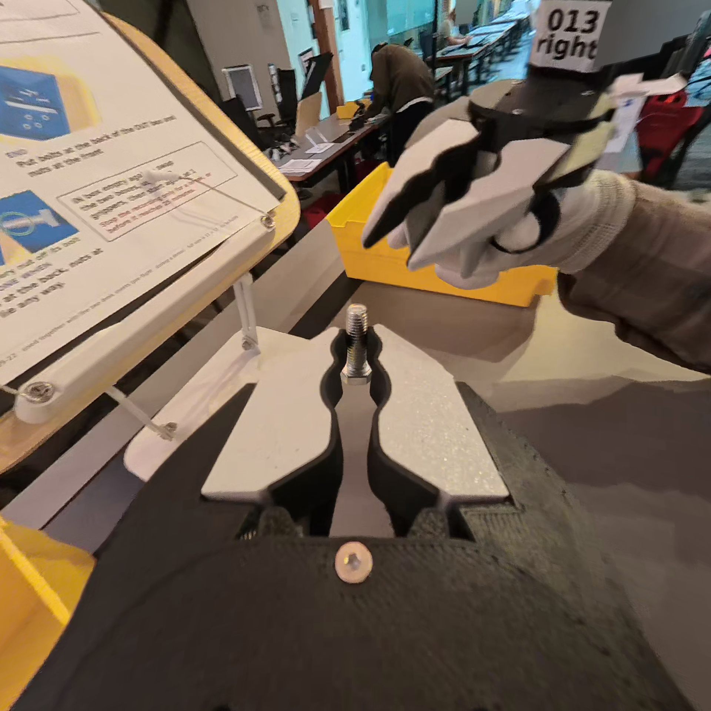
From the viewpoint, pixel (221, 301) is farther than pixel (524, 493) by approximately 94 inches.
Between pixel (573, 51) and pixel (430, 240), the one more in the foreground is pixel (430, 240).
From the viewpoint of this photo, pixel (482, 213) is 5 inches away.
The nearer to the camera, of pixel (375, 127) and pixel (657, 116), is pixel (657, 116).
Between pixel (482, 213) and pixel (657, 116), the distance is 100 inches.
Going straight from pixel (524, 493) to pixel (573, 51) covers 9 inches.
